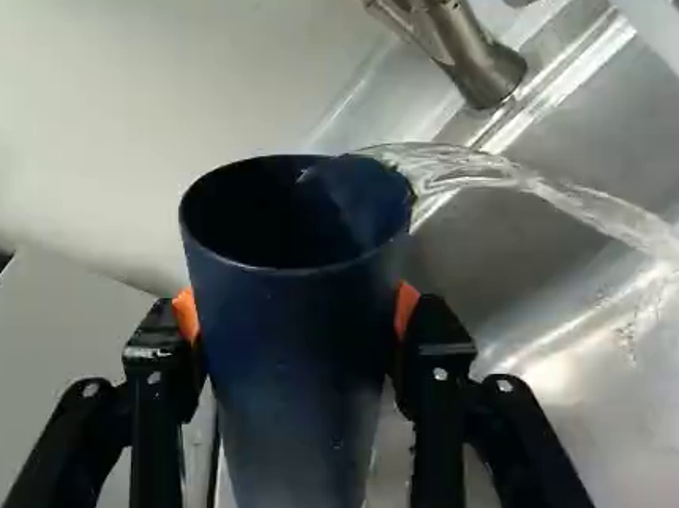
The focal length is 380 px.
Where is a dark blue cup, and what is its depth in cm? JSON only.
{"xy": [296, 253], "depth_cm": 16.4}
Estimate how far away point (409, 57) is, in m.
0.40
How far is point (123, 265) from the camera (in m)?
0.59
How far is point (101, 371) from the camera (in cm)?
42.9
